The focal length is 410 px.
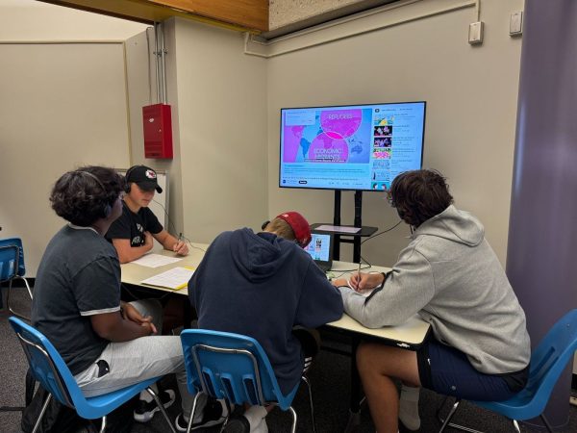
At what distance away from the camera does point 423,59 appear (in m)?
2.64

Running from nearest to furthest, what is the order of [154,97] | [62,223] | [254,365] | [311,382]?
[254,365] → [311,382] → [154,97] → [62,223]

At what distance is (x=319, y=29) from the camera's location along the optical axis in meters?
3.14

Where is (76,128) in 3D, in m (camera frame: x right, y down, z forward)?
(-2.04, -0.85, 3.91)

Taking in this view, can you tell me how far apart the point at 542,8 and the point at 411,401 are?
1.84m

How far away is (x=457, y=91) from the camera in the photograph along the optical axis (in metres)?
2.52

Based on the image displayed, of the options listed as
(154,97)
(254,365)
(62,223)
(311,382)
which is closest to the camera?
(254,365)

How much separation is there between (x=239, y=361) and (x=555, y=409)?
1.62 meters

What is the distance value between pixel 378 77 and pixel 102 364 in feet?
8.06

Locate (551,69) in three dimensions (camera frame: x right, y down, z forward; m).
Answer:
(1.13, -0.63, 1.74)

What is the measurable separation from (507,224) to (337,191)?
3.36ft

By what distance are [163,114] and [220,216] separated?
3.09 feet

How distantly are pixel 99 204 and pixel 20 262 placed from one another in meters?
2.29

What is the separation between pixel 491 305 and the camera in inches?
57.1

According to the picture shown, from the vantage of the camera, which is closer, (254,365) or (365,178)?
(254,365)

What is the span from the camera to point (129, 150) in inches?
152

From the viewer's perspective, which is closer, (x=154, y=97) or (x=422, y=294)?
(x=422, y=294)

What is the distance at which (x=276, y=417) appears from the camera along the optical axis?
2.07m

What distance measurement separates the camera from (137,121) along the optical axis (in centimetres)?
371

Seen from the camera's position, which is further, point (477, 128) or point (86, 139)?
point (86, 139)

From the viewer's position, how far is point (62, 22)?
3824mm

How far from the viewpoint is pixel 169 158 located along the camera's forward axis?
127 inches

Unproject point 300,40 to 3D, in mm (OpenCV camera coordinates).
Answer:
(98, -1428, 3301)
